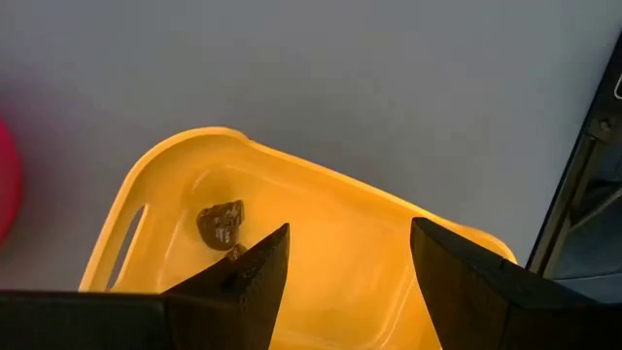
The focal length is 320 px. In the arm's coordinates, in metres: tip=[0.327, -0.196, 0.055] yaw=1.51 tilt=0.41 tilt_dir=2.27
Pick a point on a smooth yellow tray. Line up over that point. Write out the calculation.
Smooth yellow tray: at (321, 208)
Where the gripper would land: (301, 207)
Error right in the picture ≈ 0.011 m
Error up in the picture ≈ -0.001 m
Picture right, in the arm's axes = (cos(yaw), sin(yaw)) = (cos(1.51), sin(1.51)) = (0.061, 0.998)
Picture up, in the arm's axes = (-sin(yaw), cos(yaw)) = (-0.998, 0.061)
Move = error right · picture right + error up · picture up = 0.011 · (0.061, 0.998) + (-0.001) · (-0.998, 0.061) = (0.002, 0.011) m
New position = tip + move = (0.327, -0.196) + (0.002, 0.011) = (0.329, -0.185) m
Length of the move = √(0.002² + 0.011²) = 0.011 m
Already lined up (within 0.02 m)? 0.011 < 0.02, so yes
